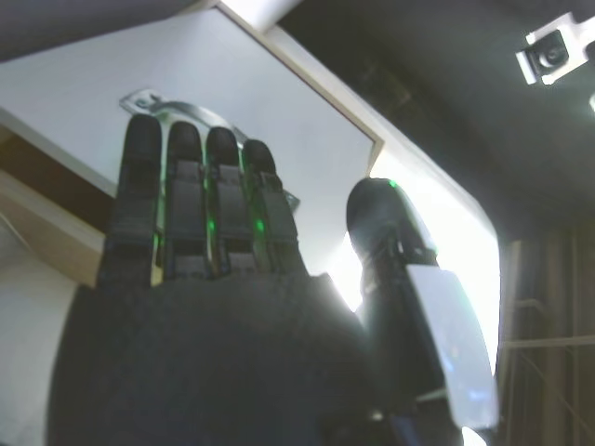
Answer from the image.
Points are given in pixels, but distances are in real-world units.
**Please determine how far apart the spot at (43, 41) and the spot at (174, 71) are.**
8.4 centimetres

**Please determine how far apart the spot at (94, 72) and the spot at (19, 175) are.**
8.3 centimetres

**Please determine how far apart the spot at (96, 238) and the spot at (431, 15) are.**
85.4 centimetres

**Let me know the depth of the spot at (174, 71).**
23.0 centimetres

